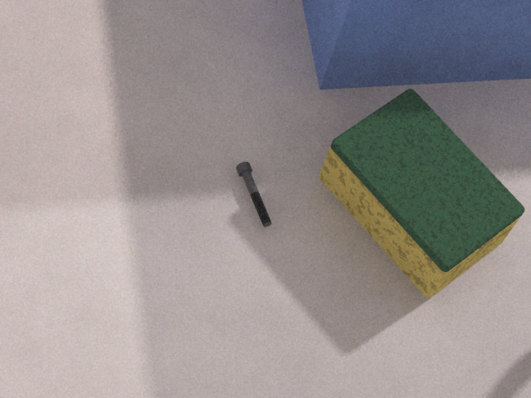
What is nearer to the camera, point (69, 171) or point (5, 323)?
point (5, 323)

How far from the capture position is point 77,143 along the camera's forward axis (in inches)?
27.96

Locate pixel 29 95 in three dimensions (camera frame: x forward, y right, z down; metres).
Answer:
(0.719, -0.125, -0.055)

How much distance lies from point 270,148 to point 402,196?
0.085 m

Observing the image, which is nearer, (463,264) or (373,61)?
(463,264)

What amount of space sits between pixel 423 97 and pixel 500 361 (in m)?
0.158

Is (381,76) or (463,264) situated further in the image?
(381,76)

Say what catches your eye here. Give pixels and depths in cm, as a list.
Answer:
- sponge (419, 191): 68.2 cm

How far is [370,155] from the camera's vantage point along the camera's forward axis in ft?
2.256

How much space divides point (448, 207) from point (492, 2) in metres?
0.109

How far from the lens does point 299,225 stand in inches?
27.87

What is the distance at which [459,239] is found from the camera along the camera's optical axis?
0.673 m

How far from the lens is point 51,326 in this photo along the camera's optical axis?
662mm

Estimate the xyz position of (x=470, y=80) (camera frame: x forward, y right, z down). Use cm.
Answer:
(76.5, 11.5, -6.7)

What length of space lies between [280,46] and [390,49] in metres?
0.068

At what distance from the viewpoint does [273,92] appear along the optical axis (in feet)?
2.437

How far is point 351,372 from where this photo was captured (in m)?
0.674

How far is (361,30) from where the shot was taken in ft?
2.298
